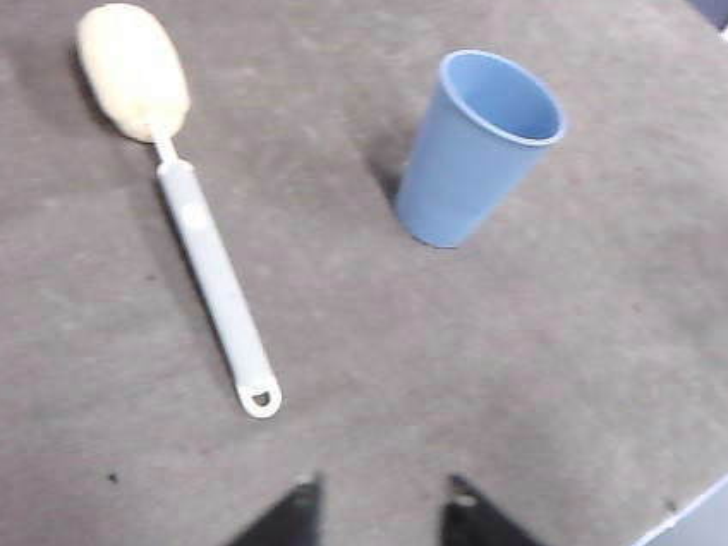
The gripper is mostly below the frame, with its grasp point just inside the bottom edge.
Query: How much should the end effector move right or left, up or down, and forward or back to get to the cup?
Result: Right by 5.6 centimeters, then up by 0.9 centimeters, then forward by 37.0 centimeters.
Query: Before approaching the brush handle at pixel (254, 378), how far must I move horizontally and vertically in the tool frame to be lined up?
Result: Left by 6.7 centimeters, then down by 8.4 centimeters.
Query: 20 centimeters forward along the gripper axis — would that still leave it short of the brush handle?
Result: Yes.
